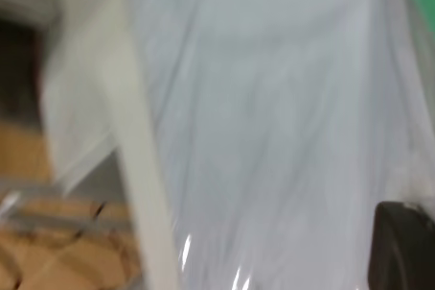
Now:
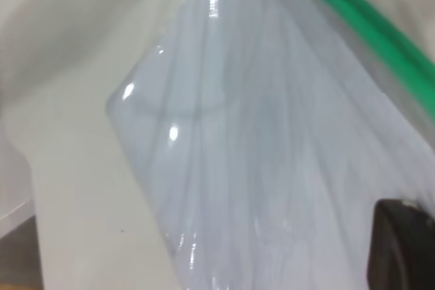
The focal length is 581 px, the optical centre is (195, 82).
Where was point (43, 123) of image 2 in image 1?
[115, 52]
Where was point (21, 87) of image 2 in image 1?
[85, 12]
